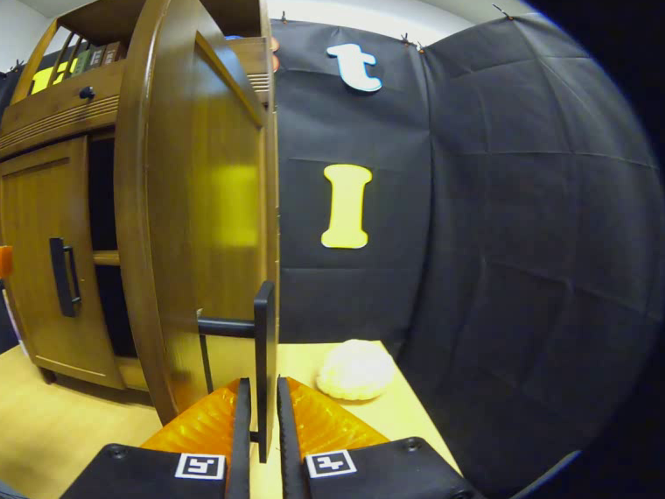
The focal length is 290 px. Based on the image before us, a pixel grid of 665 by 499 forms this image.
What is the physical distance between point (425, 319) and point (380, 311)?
8.02 inches

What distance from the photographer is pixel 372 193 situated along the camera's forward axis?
1.015 meters

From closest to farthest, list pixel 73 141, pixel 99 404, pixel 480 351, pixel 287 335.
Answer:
1. pixel 73 141
2. pixel 99 404
3. pixel 480 351
4. pixel 287 335

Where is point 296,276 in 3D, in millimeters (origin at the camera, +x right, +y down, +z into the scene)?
(-131, 111, 1018)

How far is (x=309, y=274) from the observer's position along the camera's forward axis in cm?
102.9

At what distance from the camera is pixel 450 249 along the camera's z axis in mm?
1003

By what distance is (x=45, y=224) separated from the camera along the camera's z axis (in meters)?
0.270

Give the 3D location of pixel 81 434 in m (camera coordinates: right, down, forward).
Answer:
(-0.440, 0.421, 0.254)

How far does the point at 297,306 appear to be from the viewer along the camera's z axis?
104.5cm

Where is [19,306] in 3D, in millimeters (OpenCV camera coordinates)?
(-591, 131, 272)

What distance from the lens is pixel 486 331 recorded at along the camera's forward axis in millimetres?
828

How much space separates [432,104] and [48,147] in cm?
124.9

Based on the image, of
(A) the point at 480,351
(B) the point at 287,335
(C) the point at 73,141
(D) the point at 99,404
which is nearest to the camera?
(C) the point at 73,141

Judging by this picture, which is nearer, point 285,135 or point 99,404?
point 99,404

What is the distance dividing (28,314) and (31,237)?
19.3 cm

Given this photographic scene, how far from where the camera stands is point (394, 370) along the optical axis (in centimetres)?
61.9

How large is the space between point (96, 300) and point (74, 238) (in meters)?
0.121

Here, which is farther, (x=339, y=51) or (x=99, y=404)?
(x=339, y=51)

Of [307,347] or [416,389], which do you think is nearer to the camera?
[307,347]

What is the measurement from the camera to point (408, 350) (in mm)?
1179

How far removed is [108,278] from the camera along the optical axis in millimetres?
332

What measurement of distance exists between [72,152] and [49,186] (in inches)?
3.07

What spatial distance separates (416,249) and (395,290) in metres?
0.201
